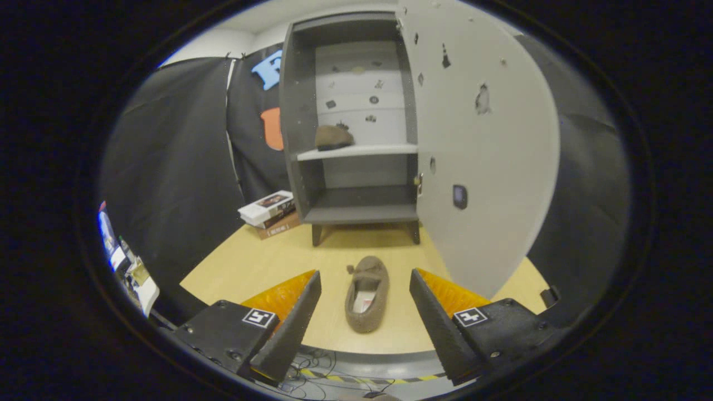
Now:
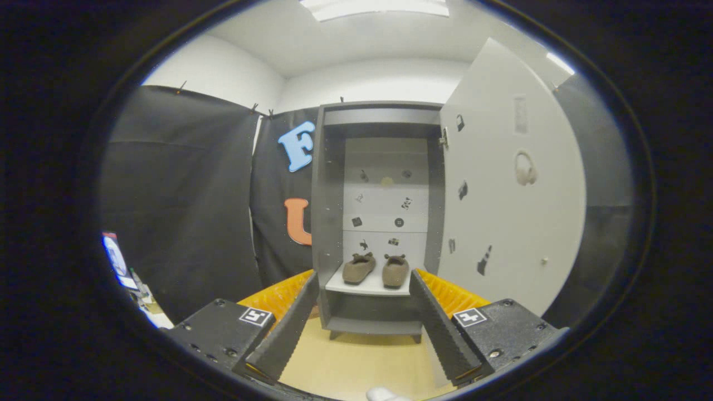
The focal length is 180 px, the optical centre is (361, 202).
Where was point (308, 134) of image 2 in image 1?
[280, 58]
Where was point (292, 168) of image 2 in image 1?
[266, 87]
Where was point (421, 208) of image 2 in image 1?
[395, 87]
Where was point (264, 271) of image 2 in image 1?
[246, 189]
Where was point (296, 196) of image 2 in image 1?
[271, 107]
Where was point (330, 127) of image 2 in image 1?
[299, 33]
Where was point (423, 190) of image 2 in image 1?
[394, 74]
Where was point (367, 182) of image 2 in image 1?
[339, 72]
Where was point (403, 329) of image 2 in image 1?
[395, 214]
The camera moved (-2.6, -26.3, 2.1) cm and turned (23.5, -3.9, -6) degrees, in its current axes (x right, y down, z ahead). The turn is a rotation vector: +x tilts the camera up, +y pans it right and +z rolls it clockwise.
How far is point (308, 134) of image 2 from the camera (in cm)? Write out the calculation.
In image 1: (280, 58)
Lens distortion: too large to triangulate
Depth by eye ≈ 103.4 cm
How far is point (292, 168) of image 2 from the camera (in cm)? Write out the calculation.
In image 1: (266, 87)
Lens distortion: too large to triangulate
Depth by eye ≈ 102.7 cm
